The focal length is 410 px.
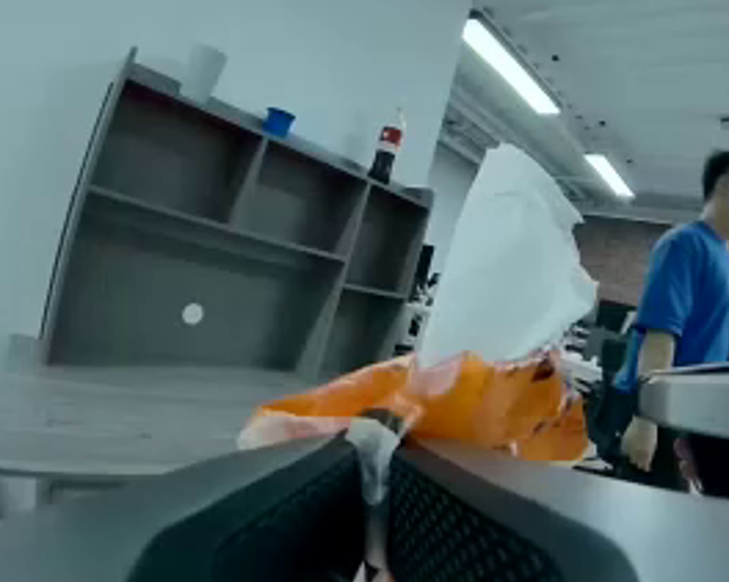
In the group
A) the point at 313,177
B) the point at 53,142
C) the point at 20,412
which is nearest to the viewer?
the point at 20,412

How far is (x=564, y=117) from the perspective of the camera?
345.4 centimetres

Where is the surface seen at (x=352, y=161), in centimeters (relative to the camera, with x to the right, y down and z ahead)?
(-3.7, -37.1, 114.9)

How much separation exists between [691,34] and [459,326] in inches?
122.02

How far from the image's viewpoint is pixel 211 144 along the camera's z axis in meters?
0.885

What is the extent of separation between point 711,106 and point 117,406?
3922 mm

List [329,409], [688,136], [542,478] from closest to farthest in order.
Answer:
[542,478], [329,409], [688,136]

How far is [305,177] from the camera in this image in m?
1.066

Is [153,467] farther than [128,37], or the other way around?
[128,37]

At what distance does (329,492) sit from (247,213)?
965mm

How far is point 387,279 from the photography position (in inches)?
49.77

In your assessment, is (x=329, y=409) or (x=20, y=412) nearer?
(x=329, y=409)

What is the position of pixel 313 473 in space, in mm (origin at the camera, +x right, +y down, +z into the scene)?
(-11, 41, 90)

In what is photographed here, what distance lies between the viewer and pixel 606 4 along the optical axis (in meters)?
1.956

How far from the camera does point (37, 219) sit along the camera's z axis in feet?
2.295

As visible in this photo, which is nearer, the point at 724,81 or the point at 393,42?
the point at 393,42

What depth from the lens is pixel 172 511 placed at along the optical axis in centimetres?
6.7

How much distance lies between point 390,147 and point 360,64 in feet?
0.883

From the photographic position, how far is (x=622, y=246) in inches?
193.08

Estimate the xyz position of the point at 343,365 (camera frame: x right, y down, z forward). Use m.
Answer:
(-0.063, 0.230, 1.277)

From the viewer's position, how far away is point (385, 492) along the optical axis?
0.349 ft

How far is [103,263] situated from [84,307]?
10.3 cm

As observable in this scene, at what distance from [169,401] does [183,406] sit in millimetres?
30
